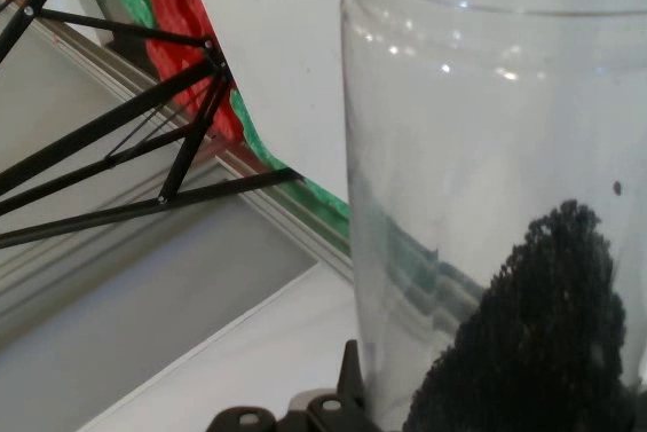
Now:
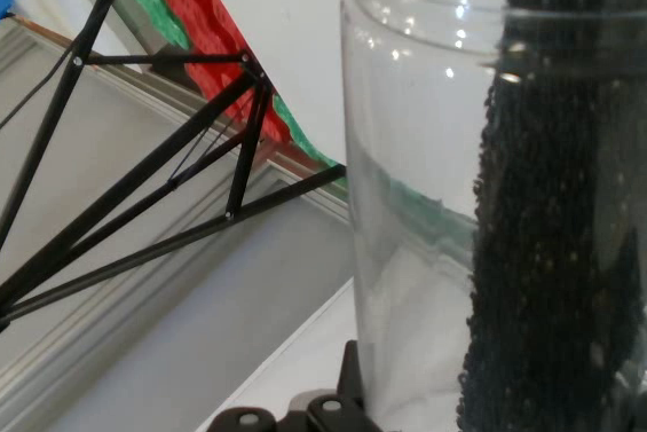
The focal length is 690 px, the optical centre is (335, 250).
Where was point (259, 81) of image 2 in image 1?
[218, 71]
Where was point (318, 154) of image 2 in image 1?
[269, 157]
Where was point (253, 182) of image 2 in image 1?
[195, 177]
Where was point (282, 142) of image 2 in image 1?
[234, 141]
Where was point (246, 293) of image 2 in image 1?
[167, 288]
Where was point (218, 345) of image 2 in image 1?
[127, 337]
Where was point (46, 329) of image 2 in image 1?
out of view
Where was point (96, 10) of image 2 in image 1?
out of view
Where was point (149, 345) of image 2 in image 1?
[53, 326]
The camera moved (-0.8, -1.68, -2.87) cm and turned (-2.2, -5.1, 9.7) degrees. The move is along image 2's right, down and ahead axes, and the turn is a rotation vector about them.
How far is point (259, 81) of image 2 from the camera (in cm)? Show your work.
Match in image 1: (218, 71)
Lens distortion: small
Corrected for the turn = (218, 71) rotated by (2.2, 5.1, -9.7) degrees = (249, 62)
Parallax in y = 62 - 81 = -19 px
Pixels from centre = 62 - 250 = -188 px
Depth = (focal length * move down - pixels from centre * move ahead) / parallax = (690 * (-1.68) - (-188) * (-2.87)) / (-19) = (-1159.2 - 539.56) / (-19) = -1698.76 / (-19) = 89.4 cm
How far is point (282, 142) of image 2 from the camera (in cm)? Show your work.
Match in image 1: (234, 141)
Lens distortion: small
Corrected for the turn = (234, 141) rotated by (2.2, 5.1, -9.7) degrees = (276, 128)
Parallax in y = 128 - 142 = -14 px
Pixels from centre = 128 - 250 = -122 px
Depth = (focal length * move down - pixels from centre * move ahead) / parallax = (690 * (-1.68) - (-122) * (-2.87)) / (-14) = (-1159.2 - 350.14) / (-14) = -1509.34 / (-14) = 107.8 cm
